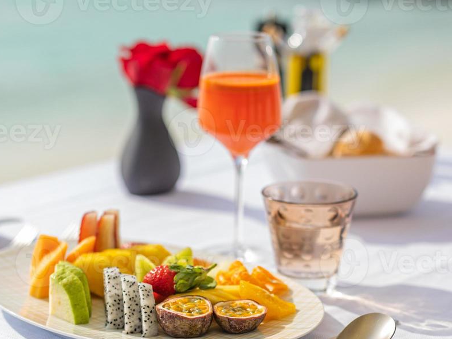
| farther target (the plate of sliced fruit at pixel 146,294, the white ceramic bowl) | The white ceramic bowl |
| the wine glass with orange juice at pixel 239,105 range from camera | 115.4 cm |
| lens-to-surface at 237,141 distance | 117.8 cm |
